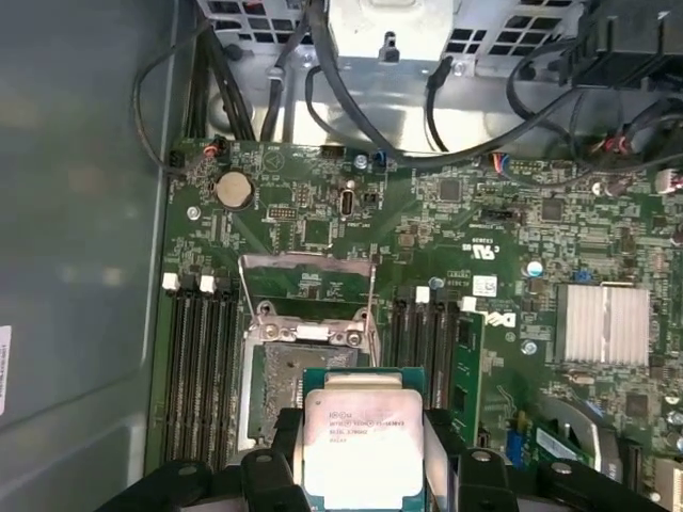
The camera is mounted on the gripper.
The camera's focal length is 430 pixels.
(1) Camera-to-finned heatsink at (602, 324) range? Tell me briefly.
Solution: Maybe 224mm.
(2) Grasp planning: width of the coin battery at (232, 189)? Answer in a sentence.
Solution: My estimate is 23mm.
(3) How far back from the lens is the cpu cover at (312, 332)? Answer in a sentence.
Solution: The cpu cover at (312, 332) sits about 229mm away.
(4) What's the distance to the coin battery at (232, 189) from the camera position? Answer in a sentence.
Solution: That's 239mm.
